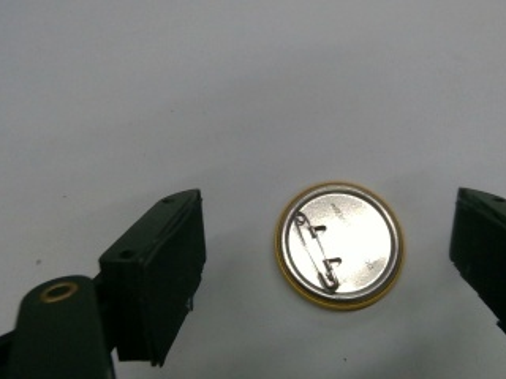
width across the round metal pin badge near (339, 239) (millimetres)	43
